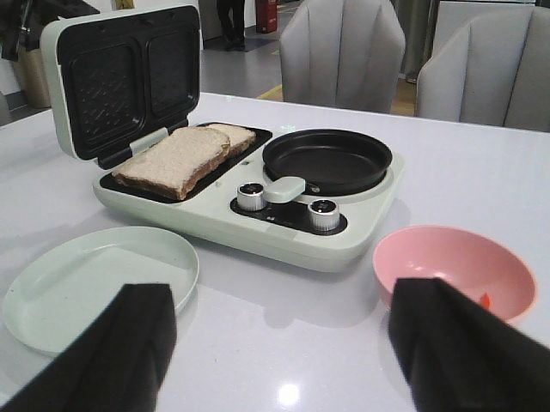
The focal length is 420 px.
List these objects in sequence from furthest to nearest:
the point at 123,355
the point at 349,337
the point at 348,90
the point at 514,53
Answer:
1. the point at 348,90
2. the point at 514,53
3. the point at 349,337
4. the point at 123,355

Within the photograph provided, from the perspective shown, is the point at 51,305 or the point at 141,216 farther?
the point at 141,216

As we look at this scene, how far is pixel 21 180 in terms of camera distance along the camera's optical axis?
672mm

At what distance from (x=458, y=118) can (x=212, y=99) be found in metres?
0.712

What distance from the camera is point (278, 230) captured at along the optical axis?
1.392 feet

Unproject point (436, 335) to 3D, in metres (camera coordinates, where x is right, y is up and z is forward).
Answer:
(0.031, -0.027, 0.082)

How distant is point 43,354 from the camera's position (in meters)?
0.372

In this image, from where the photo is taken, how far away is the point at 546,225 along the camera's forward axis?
0.526 m

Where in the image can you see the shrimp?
[483, 299]

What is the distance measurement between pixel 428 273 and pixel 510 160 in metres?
0.373

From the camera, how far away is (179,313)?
40.4 cm

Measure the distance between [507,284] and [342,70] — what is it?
4.958 ft

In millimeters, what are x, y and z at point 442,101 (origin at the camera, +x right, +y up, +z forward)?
(477, 266, 1199)

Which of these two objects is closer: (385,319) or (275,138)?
(385,319)

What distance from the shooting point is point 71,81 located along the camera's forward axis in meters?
0.489

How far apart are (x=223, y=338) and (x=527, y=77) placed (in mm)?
1143

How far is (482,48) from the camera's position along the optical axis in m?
1.172

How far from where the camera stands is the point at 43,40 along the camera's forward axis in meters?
0.445

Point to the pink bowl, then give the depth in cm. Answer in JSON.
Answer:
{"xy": [447, 258], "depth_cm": 42.1}
